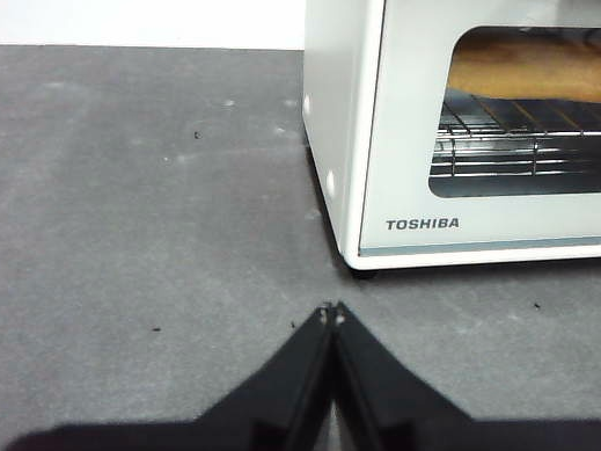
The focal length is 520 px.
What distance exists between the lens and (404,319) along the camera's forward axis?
0.955 feet

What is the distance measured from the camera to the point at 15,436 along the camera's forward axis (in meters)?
0.230

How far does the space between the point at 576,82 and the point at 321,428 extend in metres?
0.232

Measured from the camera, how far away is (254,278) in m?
0.315

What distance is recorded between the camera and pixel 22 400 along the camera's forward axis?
244 mm

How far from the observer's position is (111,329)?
0.280 metres

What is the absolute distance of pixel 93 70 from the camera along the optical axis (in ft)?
1.994

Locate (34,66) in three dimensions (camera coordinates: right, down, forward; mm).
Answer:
(-298, -179, 609)

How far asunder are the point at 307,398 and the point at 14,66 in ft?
2.115

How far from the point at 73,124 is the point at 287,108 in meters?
0.198

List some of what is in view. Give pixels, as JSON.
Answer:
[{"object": "wire rack", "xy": [555, 132]}]

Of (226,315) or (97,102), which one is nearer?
(226,315)

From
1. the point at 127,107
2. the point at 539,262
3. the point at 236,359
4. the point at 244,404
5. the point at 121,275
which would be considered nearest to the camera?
the point at 244,404

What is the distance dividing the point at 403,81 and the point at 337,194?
0.261 ft

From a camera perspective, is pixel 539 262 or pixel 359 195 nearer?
pixel 359 195

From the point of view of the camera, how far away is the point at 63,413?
0.239 meters

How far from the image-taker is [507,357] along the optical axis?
10.63 inches

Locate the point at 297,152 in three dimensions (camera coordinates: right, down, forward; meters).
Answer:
(-0.003, -0.063, 0.453)
